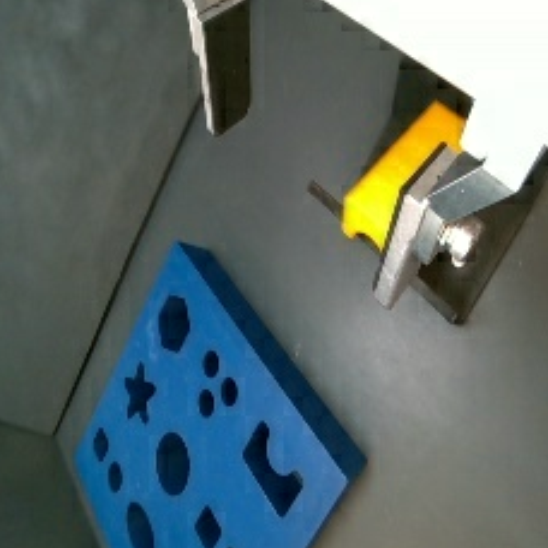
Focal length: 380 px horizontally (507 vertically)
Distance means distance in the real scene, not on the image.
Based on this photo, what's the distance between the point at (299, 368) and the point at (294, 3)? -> They're about 11.0 in apart.
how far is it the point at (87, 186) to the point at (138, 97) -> Just about 3.9 in.
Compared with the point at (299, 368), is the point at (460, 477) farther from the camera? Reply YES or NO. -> NO.
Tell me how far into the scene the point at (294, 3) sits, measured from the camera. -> Maybe 15.1 in.
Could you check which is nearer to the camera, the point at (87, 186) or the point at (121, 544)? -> Pretty sure it's the point at (121, 544).
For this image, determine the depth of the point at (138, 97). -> 16.5 in.
